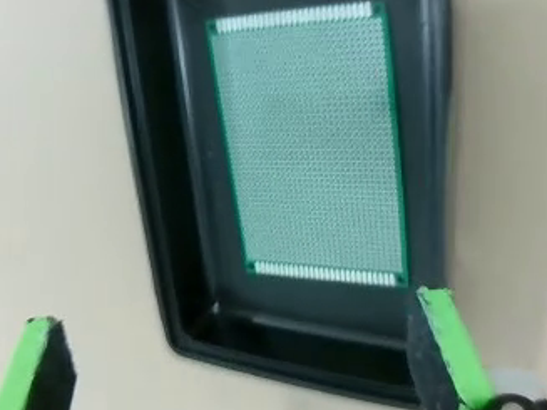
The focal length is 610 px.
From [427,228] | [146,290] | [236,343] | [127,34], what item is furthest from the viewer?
[146,290]

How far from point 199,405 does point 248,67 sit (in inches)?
8.21

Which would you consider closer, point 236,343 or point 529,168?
point 529,168

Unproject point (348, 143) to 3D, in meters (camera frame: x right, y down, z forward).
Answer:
(0.031, -0.025, 0.245)

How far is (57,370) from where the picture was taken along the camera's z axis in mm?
129

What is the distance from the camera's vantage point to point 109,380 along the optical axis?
38.6 cm

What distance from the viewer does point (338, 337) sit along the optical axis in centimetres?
28.3

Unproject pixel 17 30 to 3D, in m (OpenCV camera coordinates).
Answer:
(-0.142, -0.095, 0.306)

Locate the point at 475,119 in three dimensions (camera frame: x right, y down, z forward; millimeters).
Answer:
(77, -32, 220)

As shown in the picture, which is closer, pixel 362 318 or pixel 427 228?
pixel 427 228

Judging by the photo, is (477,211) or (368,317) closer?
(477,211)

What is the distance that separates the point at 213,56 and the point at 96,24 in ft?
0.227

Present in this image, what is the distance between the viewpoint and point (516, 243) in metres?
0.231

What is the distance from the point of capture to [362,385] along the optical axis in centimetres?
25.8

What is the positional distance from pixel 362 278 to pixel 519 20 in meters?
0.129

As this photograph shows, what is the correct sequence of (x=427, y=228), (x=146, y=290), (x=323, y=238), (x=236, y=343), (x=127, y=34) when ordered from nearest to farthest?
(x=427, y=228) → (x=127, y=34) → (x=323, y=238) → (x=236, y=343) → (x=146, y=290)

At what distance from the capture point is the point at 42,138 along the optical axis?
1.073ft

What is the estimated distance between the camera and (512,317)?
243 millimetres

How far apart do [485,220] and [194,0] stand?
0.503 feet

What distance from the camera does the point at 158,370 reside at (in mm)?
358

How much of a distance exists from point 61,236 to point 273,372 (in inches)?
6.28

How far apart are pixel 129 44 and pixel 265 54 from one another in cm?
5.7

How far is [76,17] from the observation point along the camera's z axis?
0.934 feet
